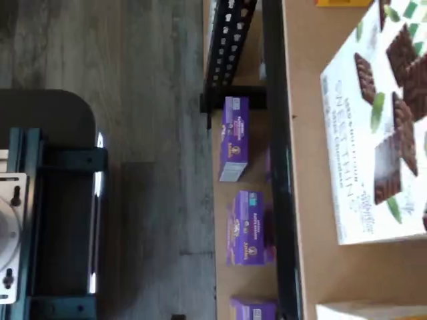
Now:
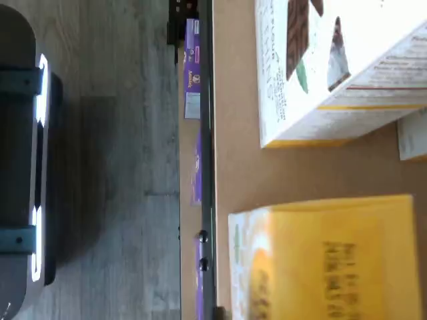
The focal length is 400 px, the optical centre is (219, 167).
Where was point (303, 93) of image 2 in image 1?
[396, 222]
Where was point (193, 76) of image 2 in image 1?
[233, 147]
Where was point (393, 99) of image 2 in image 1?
out of view
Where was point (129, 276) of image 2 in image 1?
out of view
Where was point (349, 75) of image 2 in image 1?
out of view
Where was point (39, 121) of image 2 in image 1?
[95, 194]
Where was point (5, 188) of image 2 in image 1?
[66, 257]
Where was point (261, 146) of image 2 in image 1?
[340, 244]
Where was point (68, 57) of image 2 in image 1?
[110, 126]
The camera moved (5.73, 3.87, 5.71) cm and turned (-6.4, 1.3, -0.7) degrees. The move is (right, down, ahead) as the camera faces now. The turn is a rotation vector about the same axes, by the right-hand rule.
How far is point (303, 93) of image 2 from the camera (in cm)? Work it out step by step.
Match in image 1: (396, 222)
Lens distortion: small
Corrected for the turn = (396, 222) rotated by (6.4, -1.3, 0.7) degrees = (383, 179)
Shift in y = 179 − 93 = 86 px
Pixels from centre = 179 − 167 = 12 px
Depth = (focal length × move down − pixels from centre × move ahead) ÷ shift = (400 × 3.87 − 12 × 5.71) ÷ 86 = (1548 − 68.52) ÷ 86 = 1479.48 ÷ 86 = 17.2 cm
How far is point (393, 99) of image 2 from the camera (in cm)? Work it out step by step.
Match in image 1: out of view, so can't triangulate
Depth ≈ 15.8 cm
